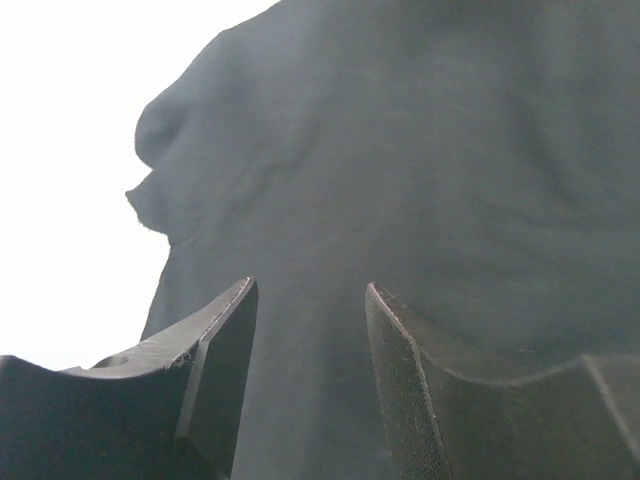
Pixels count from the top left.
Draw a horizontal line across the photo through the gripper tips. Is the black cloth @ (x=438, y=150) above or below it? above
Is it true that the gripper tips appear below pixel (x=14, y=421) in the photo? no
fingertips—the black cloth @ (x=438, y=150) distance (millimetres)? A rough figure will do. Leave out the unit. 107
